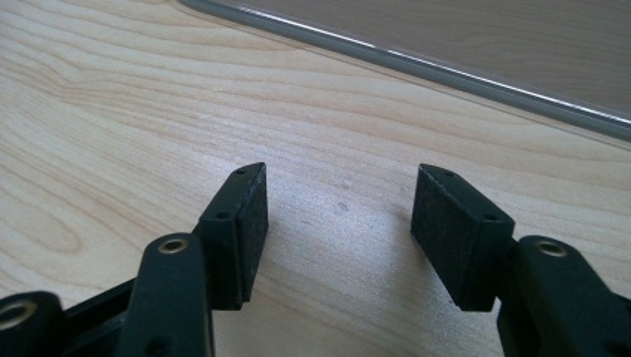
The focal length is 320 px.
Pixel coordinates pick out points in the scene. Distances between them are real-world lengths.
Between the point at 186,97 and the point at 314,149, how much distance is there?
0.198 ft

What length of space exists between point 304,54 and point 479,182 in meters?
0.093

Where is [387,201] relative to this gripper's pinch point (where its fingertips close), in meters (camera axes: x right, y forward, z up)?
(0.016, 0.000, -0.002)

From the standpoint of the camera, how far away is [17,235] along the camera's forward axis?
106 mm

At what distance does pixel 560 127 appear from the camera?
129 mm

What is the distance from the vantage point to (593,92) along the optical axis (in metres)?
0.136

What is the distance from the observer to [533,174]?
0.387ft

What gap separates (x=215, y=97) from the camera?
0.137m

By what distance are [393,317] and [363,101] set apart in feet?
0.274

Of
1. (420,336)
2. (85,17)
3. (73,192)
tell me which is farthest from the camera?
(85,17)

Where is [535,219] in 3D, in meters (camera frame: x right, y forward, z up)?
(0.075, 0.109, -0.014)

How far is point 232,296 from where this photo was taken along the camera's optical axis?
2.72 inches

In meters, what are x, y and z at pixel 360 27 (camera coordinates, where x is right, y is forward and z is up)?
(0.022, 0.157, 0.073)

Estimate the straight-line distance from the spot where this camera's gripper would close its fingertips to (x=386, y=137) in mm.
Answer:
32

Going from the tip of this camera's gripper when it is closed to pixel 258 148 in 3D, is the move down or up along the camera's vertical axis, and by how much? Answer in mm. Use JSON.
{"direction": "up", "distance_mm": 18}

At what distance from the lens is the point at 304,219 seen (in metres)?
0.109

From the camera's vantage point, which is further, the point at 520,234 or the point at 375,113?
the point at 375,113

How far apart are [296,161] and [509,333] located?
82 millimetres

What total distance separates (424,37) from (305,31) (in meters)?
0.057

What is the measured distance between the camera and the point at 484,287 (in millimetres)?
69

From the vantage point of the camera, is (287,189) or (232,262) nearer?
(232,262)

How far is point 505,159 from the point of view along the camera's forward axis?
4.77 inches

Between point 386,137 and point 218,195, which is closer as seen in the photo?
point 218,195

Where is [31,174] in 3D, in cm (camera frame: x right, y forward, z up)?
(-10.4, 11.8, 0.1)

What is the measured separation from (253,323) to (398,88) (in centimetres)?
10.7

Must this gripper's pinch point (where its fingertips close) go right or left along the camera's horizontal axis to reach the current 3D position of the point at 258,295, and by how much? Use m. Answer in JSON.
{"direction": "left", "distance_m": 0.026}

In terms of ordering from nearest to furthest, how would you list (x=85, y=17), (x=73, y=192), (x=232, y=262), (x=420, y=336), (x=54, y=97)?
1. (x=232, y=262)
2. (x=420, y=336)
3. (x=73, y=192)
4. (x=54, y=97)
5. (x=85, y=17)
